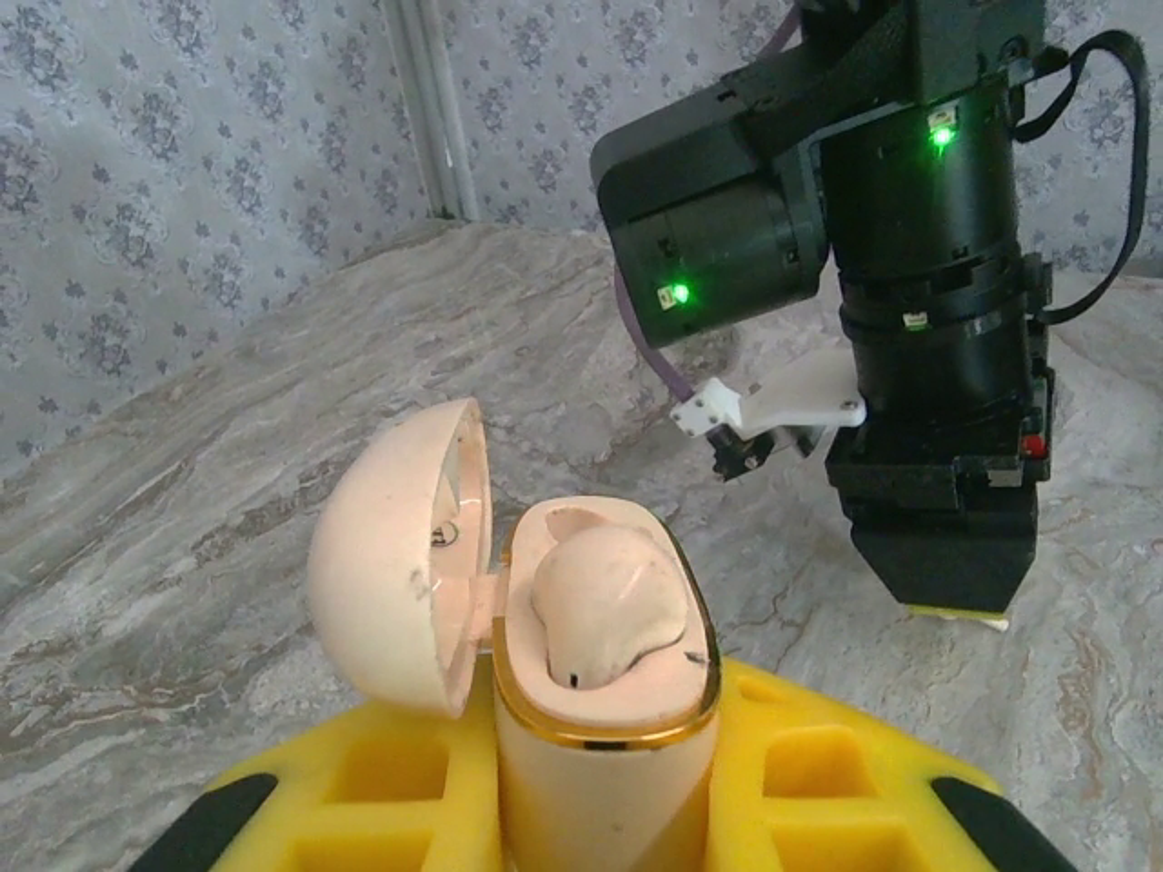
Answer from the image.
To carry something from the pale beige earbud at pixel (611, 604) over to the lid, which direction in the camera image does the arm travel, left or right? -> Left
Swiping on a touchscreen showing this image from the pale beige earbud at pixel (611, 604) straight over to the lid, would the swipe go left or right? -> Left
